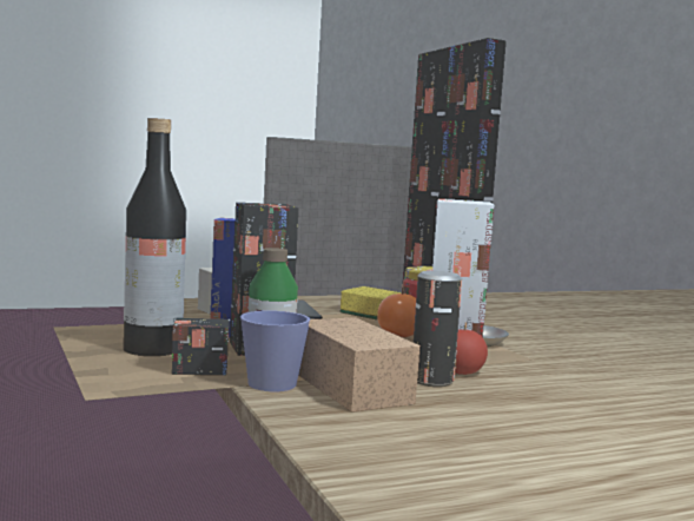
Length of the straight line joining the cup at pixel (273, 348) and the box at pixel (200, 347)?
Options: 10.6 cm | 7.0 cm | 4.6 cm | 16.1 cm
10.6 cm
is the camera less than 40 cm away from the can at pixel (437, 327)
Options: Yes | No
No
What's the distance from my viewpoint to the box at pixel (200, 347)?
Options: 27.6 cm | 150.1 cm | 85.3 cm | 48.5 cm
85.3 cm
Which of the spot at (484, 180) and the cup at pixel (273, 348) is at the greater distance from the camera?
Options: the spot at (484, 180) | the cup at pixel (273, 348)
the spot at (484, 180)
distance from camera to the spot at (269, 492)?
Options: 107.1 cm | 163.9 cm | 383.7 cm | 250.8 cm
250.8 cm
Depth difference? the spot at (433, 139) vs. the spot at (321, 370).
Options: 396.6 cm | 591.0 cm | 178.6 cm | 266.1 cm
178.6 cm
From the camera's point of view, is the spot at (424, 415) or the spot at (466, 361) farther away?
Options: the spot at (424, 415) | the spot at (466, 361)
the spot at (466, 361)
